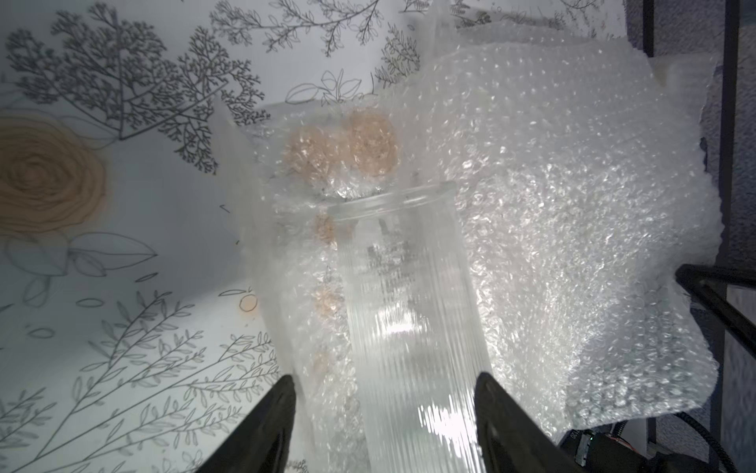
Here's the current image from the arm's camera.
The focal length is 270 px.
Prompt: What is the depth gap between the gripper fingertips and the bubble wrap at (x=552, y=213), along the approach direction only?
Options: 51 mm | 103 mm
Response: 103 mm

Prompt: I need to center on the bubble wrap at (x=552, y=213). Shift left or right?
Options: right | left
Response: right

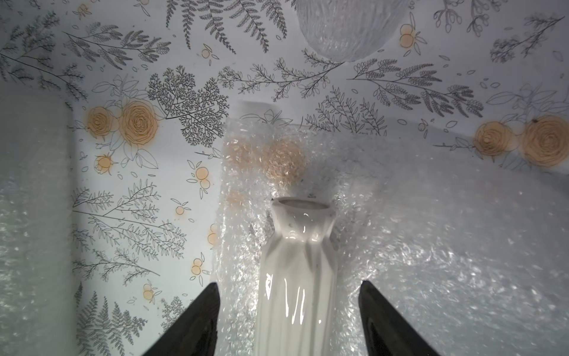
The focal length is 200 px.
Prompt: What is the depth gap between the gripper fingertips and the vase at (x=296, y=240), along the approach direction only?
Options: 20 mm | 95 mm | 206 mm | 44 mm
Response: 44 mm

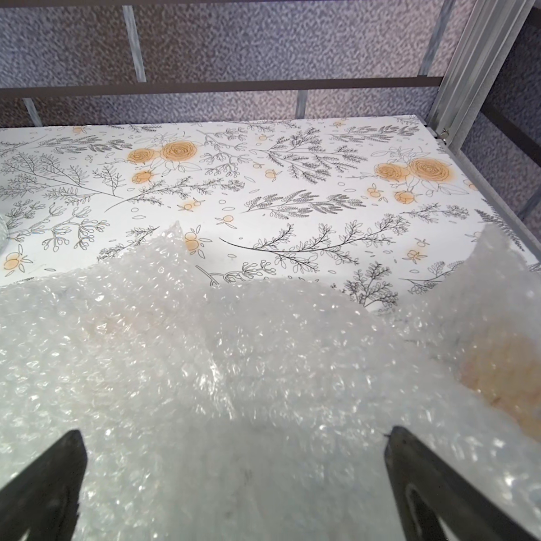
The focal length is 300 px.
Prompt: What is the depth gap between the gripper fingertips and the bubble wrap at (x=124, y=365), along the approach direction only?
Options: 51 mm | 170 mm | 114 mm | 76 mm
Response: 76 mm

